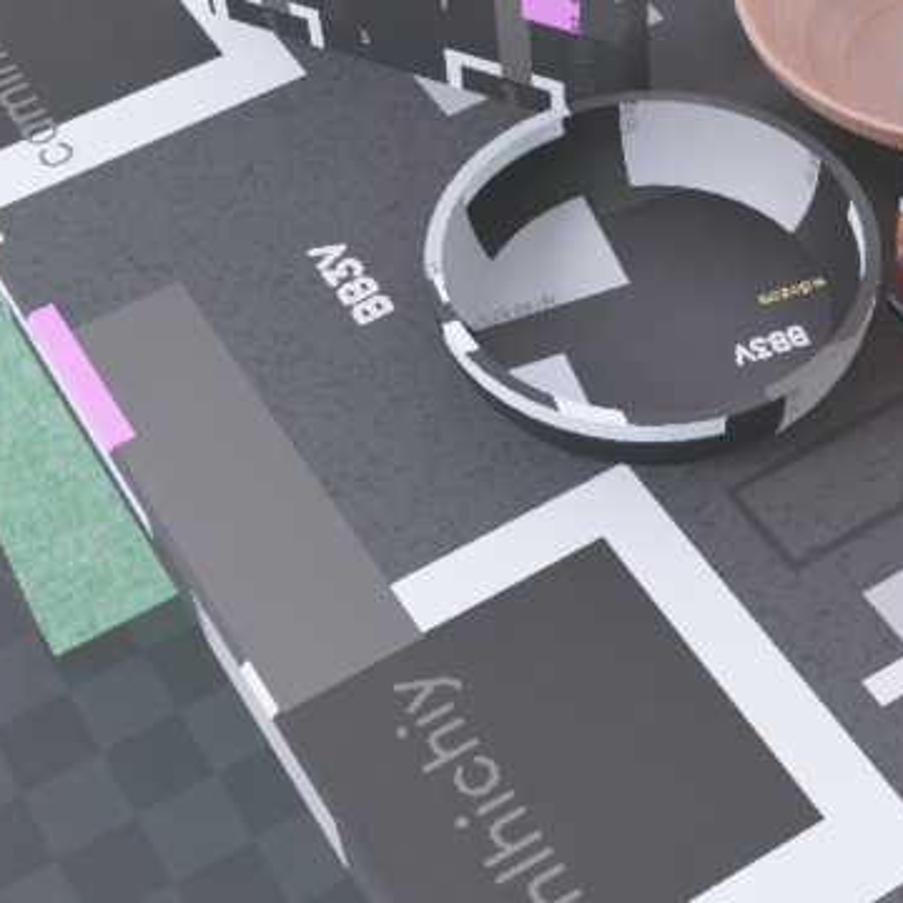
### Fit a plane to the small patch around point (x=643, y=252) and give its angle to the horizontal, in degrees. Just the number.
0

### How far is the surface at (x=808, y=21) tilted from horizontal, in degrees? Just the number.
38

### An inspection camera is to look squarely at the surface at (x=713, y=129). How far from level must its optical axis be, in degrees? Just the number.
6

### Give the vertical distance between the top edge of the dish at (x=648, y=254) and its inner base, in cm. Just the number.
2.6

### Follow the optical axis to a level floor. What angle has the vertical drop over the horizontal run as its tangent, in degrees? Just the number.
52

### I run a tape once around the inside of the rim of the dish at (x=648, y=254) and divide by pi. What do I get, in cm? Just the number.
11.1

